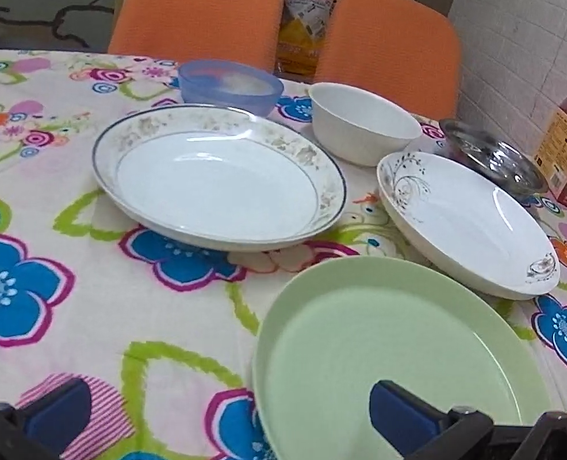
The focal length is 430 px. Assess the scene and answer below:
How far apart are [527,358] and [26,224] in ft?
1.067

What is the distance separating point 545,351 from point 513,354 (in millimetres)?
62

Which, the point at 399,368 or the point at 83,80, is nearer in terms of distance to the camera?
the point at 399,368

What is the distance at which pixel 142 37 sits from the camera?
855mm

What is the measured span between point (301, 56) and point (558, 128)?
87.6cm

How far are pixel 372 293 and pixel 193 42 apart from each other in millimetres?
801

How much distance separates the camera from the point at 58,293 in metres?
0.202

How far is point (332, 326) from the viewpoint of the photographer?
23.5 cm

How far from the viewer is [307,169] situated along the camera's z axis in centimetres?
33.5

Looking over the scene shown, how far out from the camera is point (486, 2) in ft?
3.573

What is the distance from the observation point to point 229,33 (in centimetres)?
86.5

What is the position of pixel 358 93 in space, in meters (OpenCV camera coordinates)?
(0.083, -0.148, 0.443)

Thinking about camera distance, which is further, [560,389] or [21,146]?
[21,146]

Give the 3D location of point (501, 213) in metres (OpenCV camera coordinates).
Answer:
(0.215, -0.021, 0.382)

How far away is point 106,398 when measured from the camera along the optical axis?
166 mm

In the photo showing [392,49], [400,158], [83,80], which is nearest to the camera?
[400,158]

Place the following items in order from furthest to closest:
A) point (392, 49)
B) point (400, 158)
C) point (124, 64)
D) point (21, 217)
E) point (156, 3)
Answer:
point (392, 49) → point (156, 3) → point (124, 64) → point (400, 158) → point (21, 217)

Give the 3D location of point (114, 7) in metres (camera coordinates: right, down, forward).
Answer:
(-0.566, -0.809, 1.283)

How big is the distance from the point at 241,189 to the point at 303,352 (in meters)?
0.141

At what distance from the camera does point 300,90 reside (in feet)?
1.744

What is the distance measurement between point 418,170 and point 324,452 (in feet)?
0.954

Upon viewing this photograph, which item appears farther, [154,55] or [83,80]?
[154,55]

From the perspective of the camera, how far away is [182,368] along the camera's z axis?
189mm
